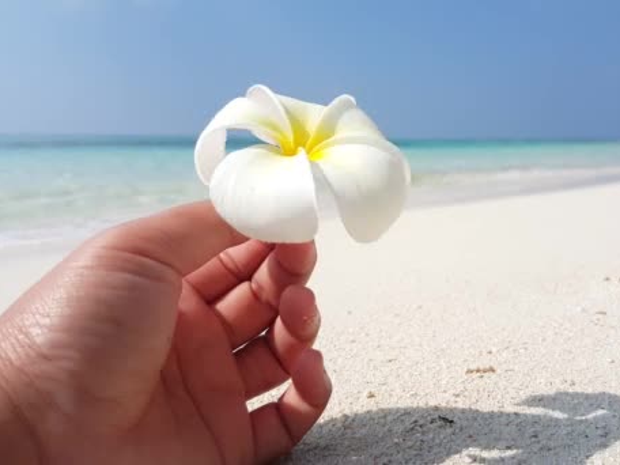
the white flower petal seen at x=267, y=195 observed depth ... 32.1 centimeters
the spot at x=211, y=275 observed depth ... 43.8 centimeters
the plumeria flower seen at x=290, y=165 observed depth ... 33.2 centimeters
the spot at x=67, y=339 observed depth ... 35.0 centimeters
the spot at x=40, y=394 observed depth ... 35.1 centimeters
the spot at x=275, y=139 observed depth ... 35.5 centimeters
